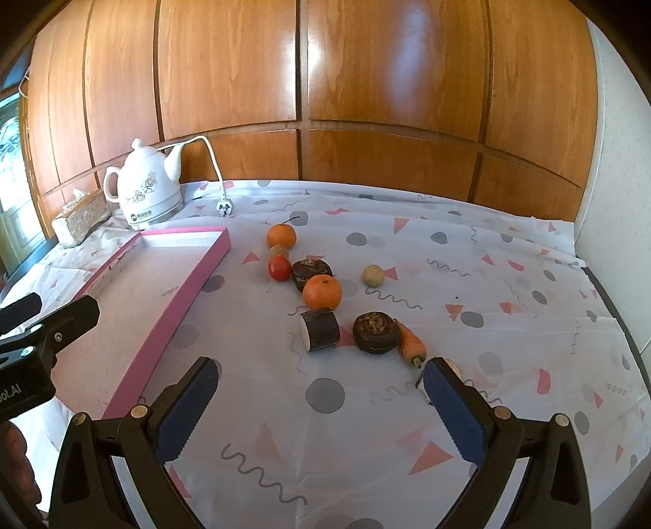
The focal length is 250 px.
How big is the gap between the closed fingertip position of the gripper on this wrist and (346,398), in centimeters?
7.2

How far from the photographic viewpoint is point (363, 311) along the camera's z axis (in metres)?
0.256

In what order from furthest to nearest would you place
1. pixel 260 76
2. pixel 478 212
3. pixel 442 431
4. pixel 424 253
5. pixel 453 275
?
pixel 478 212 > pixel 260 76 > pixel 424 253 > pixel 453 275 > pixel 442 431

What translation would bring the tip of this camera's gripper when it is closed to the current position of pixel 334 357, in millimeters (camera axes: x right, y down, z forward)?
(12, 27, 79)

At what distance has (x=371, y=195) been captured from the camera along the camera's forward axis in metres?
0.493

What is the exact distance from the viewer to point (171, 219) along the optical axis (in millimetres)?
448

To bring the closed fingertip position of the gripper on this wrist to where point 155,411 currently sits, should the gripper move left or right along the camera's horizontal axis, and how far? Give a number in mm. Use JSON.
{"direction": "left", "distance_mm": 54}

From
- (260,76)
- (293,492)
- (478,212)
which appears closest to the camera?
(293,492)

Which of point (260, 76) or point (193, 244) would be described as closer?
point (193, 244)

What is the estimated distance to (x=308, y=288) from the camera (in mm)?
241

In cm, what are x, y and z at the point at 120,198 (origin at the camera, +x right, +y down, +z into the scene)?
(-42.5, -18.3, 38.7)

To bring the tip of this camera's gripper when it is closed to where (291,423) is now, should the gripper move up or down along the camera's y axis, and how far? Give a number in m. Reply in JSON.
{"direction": "down", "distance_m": 0.064}

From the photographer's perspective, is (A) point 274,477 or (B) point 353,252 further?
(B) point 353,252

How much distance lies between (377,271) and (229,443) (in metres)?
0.228

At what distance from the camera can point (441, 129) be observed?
0.389 metres

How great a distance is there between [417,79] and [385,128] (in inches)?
5.23

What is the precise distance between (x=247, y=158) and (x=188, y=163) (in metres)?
0.164

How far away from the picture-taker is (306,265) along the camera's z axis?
0.276 meters

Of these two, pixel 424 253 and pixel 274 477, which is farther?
pixel 424 253

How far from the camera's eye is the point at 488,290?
0.280 m

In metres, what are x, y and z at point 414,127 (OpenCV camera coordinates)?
(0.190, -0.312, 0.404)

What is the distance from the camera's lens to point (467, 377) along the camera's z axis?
7.28 inches

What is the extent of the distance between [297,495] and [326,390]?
0.284ft

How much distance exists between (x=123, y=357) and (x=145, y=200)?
358 mm

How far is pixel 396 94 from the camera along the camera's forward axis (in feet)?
1.194

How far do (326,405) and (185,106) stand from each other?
65.1 centimetres

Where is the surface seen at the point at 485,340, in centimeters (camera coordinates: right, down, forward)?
(17.4, 6.0, 21.7)
